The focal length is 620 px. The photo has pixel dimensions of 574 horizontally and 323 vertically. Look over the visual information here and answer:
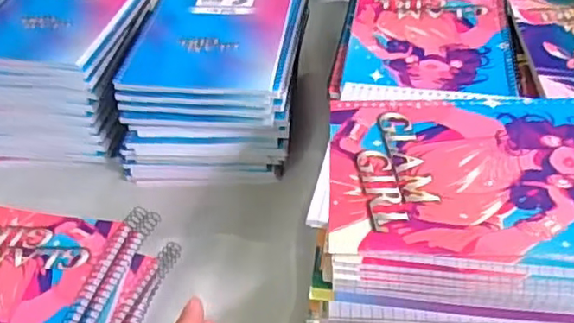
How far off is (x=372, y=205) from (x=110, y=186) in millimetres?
348

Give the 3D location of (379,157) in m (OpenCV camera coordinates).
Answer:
(0.062, -0.003, 0.416)

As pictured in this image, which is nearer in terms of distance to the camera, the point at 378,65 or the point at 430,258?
the point at 430,258

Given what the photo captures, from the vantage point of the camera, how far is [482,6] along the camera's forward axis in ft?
2.124

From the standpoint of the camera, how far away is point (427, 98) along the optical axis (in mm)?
459

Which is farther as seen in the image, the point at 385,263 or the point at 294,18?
the point at 294,18

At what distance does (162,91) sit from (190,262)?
15.8cm

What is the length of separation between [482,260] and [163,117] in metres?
0.345

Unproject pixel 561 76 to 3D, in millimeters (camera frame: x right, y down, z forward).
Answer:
(238, -74, 547)

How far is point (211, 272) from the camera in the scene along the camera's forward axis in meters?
0.545

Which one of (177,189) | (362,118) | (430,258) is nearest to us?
(430,258)

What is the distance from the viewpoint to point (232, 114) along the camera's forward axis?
1.883 feet

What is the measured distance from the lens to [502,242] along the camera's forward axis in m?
0.353

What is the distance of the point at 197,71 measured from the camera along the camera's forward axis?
0.584m

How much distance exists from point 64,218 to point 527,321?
0.359 metres

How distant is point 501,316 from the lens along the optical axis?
0.365 metres

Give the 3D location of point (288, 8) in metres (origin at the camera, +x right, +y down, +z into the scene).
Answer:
(0.001, -0.164, 0.663)

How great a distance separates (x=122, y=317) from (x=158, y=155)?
0.193 metres

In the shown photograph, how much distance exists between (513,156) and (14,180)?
50.3 centimetres

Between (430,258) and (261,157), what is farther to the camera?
(261,157)

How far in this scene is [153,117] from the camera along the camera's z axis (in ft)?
1.944

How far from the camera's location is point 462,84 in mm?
546

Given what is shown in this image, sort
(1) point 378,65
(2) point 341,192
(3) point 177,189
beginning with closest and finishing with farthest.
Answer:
(2) point 341,192 → (1) point 378,65 → (3) point 177,189
